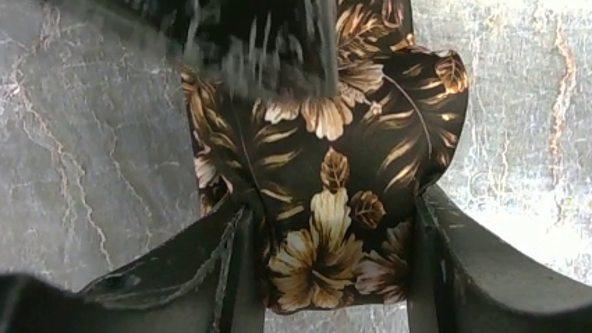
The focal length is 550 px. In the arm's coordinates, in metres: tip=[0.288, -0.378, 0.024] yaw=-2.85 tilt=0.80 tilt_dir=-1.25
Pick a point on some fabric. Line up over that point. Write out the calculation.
Fabric: at (333, 170)
Going straight down, the gripper lands at: (340, 178)
Offset right in the image ≈ 0.001 m
Offset up in the image ≈ 0.010 m
Image right, in the arm's axes = (cos(yaw), sin(yaw)) = (cos(-2.85), sin(-2.85)) = (-0.958, -0.287)
Image up, in the arm's axes = (-sin(yaw), cos(yaw)) = (0.287, -0.958)
Move = offset right × image right + offset up × image up = 0.001 × (-0.958, -0.287) + 0.010 × (0.287, -0.958) = (0.002, -0.010) m
New position = tip + move = (0.288, -0.378) + (0.002, -0.010) = (0.290, -0.388) m
Distance to move = √(0.002² + (-0.010)²) = 0.010 m
Lined up before moving (within 0.02 m)? 0.010 < 0.02, so yes
